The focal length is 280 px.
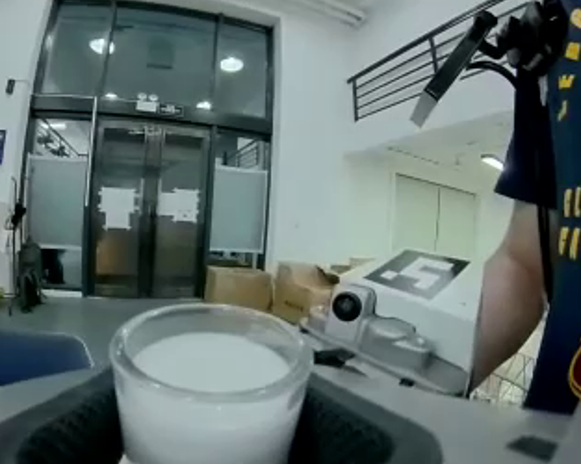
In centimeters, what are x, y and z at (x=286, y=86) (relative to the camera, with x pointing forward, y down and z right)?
(410.3, -222.8, 2.7)

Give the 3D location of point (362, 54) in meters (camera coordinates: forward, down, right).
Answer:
(4.405, -2.925, 1.345)

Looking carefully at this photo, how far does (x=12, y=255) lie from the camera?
2.152 m

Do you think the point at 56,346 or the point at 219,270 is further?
the point at 219,270

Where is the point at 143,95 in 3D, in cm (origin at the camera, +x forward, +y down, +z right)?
(337.0, -199.5, -198.1)

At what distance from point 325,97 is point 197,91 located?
80.62 inches

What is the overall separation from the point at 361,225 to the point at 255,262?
6.281ft

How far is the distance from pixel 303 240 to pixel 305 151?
1.357 metres

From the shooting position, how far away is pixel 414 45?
3.460 metres

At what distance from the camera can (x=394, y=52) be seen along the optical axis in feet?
12.330

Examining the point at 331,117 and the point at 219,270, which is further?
the point at 331,117

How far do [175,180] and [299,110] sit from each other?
7.179 feet

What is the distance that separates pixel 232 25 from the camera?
4.004m

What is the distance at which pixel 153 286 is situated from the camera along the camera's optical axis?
3.523 meters

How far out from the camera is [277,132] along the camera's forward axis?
13.629ft

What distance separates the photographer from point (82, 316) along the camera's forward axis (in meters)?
2.434

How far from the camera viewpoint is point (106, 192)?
3.146 m

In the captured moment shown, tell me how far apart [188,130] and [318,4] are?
300.2 cm

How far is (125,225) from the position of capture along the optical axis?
329.5 cm

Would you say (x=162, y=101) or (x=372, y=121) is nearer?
(x=162, y=101)

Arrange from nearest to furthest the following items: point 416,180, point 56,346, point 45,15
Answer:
point 56,346 < point 45,15 < point 416,180

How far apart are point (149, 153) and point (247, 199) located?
1.608 m

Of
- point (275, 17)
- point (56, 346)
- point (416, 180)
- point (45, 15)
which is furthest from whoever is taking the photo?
point (416, 180)
